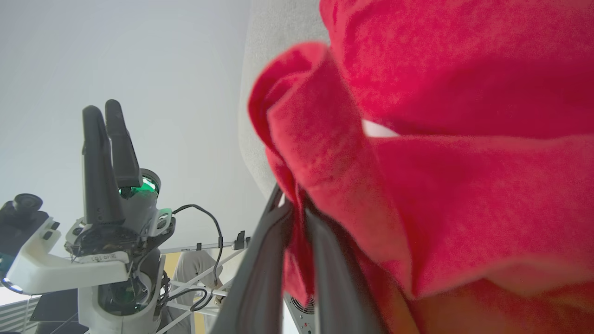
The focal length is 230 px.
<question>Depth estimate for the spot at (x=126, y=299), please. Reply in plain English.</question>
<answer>It's 19.4 centimeters away.</answer>
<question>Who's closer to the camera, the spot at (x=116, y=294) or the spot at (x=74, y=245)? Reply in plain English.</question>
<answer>The spot at (x=74, y=245) sits closer.</answer>
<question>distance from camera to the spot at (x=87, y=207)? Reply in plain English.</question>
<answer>Close to 15.5 centimeters.</answer>
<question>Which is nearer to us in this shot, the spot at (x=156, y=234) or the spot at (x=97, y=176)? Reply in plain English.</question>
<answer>Looks like the spot at (x=97, y=176).</answer>
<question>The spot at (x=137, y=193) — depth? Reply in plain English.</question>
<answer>Somewhere near 20.6 centimeters.</answer>
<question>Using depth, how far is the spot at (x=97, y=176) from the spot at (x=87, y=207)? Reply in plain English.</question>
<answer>My estimate is 2.4 centimeters.</answer>
